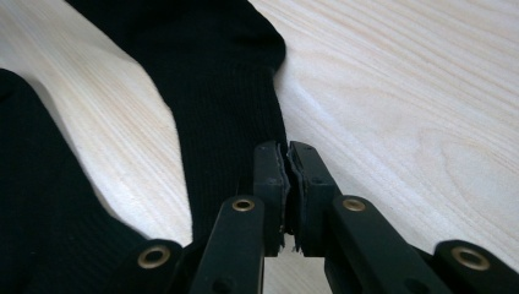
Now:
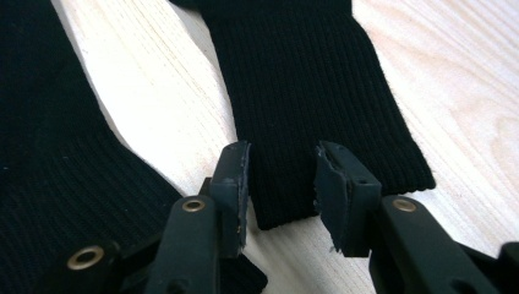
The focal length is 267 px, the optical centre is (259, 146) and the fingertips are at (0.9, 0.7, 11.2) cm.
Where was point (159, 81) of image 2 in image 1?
[135, 159]
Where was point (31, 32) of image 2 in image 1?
[39, 142]
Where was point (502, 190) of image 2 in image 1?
[428, 196]
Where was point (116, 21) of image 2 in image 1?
[99, 117]
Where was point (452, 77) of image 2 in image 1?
[374, 102]
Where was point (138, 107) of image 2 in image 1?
[122, 184]
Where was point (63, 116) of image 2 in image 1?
[68, 204]
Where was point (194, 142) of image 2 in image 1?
[166, 204]
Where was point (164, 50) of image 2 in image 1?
[136, 133]
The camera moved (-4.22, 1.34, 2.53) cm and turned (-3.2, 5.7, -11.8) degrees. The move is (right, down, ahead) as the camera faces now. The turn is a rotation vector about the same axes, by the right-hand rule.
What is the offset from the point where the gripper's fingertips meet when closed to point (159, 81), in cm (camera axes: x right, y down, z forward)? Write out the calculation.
Match in image 1: (135, 159)
Lens distortion: small
With the camera's turn undone = (135, 159) rotated by (3.2, -5.7, 11.8) degrees = (103, 115)
Parallax in x = 103 − 159 = -56 px
Pixels from centre = 103 − 259 = -156 px
Depth = (focal length × move right − pixels from centre × move ahead) ÷ parallax = (267 × (-4.22) − (-156) × 2.53) ÷ (-56) = (-1126.74 − (-394.68)) ÷ (-56) = -732.06 ÷ (-56) = 13.1 cm
Right of the camera = (x − centre x) × depth ÷ focal length = (159 − 259) × 13.1 ÷ 267 = -4.9 cm
Down from the camera = (y − centre y) × depth ÷ focal length = (81 − 146) × 13.1 ÷ 267 = -3.2 cm
From the fingertips = (right, down, depth) − fingertips = (-4.9, -3.2, 13.1) − (0.9, 0.7, 11.2) = (-5.8, -3.9, 1.9) cm
Between the fingers? no
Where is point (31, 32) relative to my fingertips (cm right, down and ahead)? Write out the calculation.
Match in image 1: (39, 142)
Lens distortion: small
With the camera's turn undone = (39, 142) rotated by (3.2, -5.7, 11.8) degrees = (-4, 74)
Parallax in y = 74 − 32 = 42 px
Pixels from centre = 74 − 146 = -72 px
Depth = (focal length × move down − pixels from centre × move ahead) ÷ parallax = (267 × 1.34 − (-72) × 2.53) ÷ 42 = (357.78 − (-182.16)) ÷ 42 = 539.94 ÷ 42 = 12.9 cm
Right of the camera = (x − centre x) × depth ÷ focal length = (31 − 259) × 12.9 ÷ 267 = -11.0 cm
Down from the camera = (y − centre y) × depth ÷ focal length = (32 − 146) × 12.9 ÷ 267 = -5.5 cm
From the fingertips = (right, down, depth) − fingertips = (-11.0, -5.5, 12.9) − (0.9, 0.7, 11.2) = (-11.9, -6.2, 1.7) cm
Between the fingers? no
